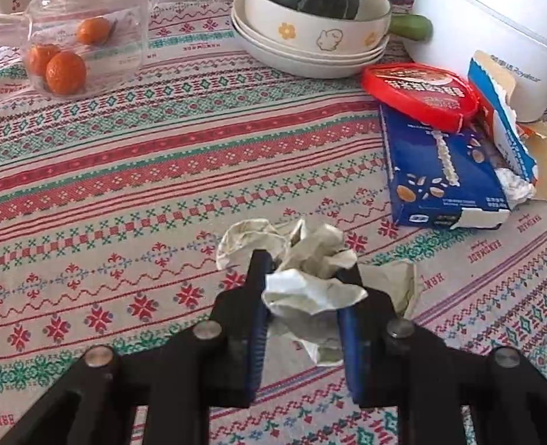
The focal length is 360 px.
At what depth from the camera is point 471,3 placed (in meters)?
0.258

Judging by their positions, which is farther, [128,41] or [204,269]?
[128,41]

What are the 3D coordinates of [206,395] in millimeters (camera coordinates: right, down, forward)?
(-15, 37, 69)

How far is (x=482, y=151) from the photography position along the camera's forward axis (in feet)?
0.851

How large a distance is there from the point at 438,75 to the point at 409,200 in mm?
177

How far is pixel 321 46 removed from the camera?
286 mm

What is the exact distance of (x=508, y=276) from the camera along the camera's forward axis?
22.9cm

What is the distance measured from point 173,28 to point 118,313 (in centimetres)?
33.1

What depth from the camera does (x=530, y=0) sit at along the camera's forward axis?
0.213 metres

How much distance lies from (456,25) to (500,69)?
0.234 feet

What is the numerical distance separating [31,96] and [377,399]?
36.2cm

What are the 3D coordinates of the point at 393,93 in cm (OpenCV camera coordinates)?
(9.8, -10.4, 26.6)

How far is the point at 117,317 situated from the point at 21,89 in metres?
0.264

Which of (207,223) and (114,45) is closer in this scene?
(207,223)

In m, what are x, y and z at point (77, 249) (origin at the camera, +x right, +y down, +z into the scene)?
(-0.127, 0.021, 0.207)

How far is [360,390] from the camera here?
0.227 feet

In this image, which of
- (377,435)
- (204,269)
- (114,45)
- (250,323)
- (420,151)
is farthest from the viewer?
(114,45)

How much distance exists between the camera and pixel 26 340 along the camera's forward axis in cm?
16.7

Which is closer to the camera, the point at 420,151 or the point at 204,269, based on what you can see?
the point at 204,269

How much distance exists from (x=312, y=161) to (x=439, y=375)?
0.225 m

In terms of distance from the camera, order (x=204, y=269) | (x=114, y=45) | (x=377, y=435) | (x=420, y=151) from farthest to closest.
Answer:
(x=114, y=45)
(x=420, y=151)
(x=204, y=269)
(x=377, y=435)

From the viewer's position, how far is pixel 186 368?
0.229ft

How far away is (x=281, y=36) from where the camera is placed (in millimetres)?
287
